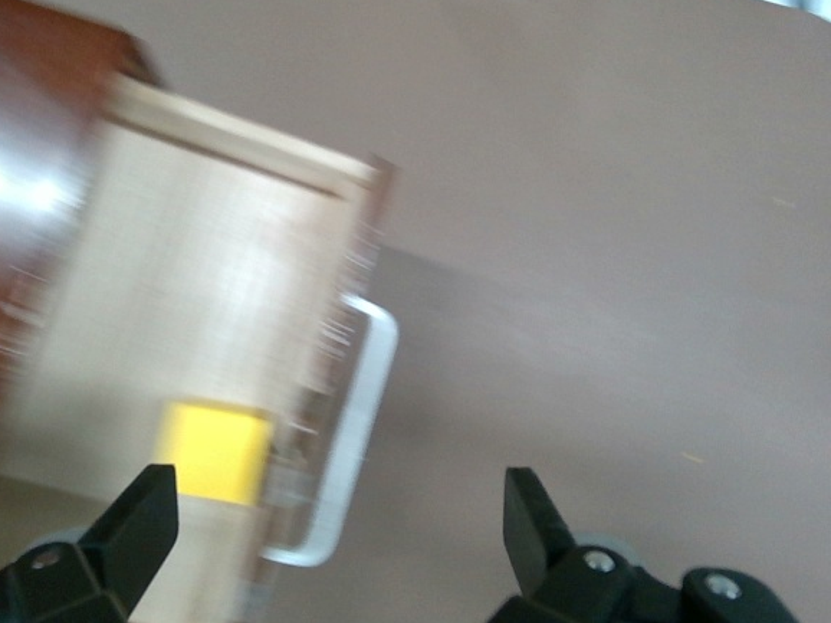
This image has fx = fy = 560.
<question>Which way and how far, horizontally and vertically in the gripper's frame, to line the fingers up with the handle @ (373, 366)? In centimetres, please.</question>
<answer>It's 0.8 centimetres right and 3.8 centimetres down in the gripper's frame.</answer>
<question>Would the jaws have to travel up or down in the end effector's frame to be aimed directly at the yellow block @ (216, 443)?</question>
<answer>It's down in the gripper's frame.</answer>
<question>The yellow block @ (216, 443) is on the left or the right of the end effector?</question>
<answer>Left, I think.</answer>
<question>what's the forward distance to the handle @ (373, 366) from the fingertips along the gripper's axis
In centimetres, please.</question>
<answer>32.9 centimetres along the approach axis.</answer>
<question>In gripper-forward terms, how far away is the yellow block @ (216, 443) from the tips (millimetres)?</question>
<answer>160 millimetres in the pointing direction.</answer>
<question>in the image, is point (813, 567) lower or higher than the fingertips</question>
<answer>In the image, point (813, 567) appears lower than the fingertips.</answer>
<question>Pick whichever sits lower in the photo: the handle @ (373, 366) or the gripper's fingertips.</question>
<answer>The gripper's fingertips are lower in the photo.</answer>
